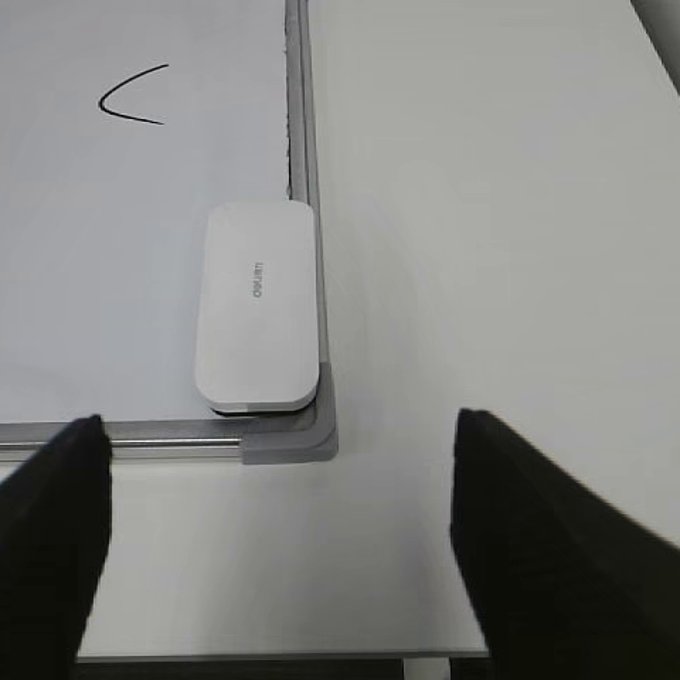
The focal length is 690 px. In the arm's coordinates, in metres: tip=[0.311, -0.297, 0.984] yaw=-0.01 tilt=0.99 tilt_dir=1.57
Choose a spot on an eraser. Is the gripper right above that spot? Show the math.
Eraser: at (257, 303)
Going straight down, the gripper lands at: (273, 636)
Gap right in the picture ≈ -0.007 m
Gap up in the picture ≈ 0.150 m
Picture right, in the arm's axes = (cos(yaw), sin(yaw)) = (cos(-0.01), sin(-0.01)) = (1.000, -0.010)
Picture up, in the arm's axes = (-sin(yaw), cos(yaw)) = (0.010, 1.000)
Move = gap right × picture right + gap up × picture up = -0.007 × (1.000, -0.010) + 0.150 × (0.010, 1.000) = (-0.005, 0.150) m
New position = tip + move = (0.311, -0.297) + (-0.005, 0.150) = (0.306, -0.147) m
Length of the move = √((-0.005)² + 0.150²) = 0.150 m
Lined up (within 0.02 m)? 0.150 ≥ 0.02, so no
